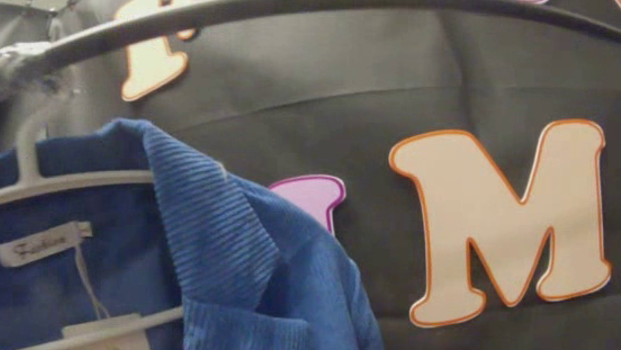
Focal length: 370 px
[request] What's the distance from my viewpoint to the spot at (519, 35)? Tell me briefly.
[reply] Close to 50.9 cm.
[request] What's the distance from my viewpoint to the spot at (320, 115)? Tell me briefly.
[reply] Close to 54.6 cm.
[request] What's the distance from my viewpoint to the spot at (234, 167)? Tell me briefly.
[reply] Close to 56.7 cm.
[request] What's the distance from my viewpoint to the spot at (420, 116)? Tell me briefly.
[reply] Close to 51.0 cm.
